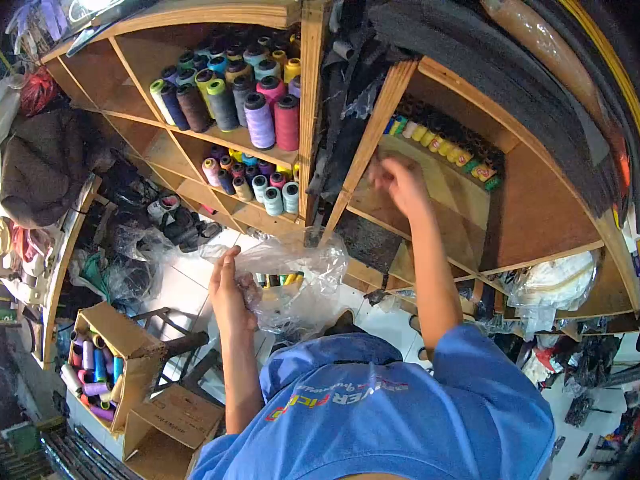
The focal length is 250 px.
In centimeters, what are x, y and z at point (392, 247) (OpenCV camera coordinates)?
(22.0, 2.1, 71.9)

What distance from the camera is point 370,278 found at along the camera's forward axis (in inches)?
40.59

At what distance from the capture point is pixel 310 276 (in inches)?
26.64

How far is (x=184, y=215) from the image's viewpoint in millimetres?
1392

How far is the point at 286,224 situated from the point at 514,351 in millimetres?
1225

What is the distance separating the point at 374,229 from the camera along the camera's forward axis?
28.21 inches

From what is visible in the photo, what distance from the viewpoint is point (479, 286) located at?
621 mm

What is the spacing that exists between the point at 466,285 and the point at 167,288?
1656mm

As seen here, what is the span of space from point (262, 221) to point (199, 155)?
0.458m

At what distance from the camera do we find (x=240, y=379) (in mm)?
305

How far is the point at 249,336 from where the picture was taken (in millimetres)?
325

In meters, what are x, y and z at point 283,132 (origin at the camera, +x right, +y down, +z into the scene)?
(-0.059, -0.178, 0.376)

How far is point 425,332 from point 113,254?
4.977 ft

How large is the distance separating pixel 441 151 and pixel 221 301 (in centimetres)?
54.7

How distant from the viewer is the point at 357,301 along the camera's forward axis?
4.472 feet

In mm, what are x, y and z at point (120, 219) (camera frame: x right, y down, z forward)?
(-1125, -125, 1051)

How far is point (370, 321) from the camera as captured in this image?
1.289m

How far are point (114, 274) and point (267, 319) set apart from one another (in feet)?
3.571
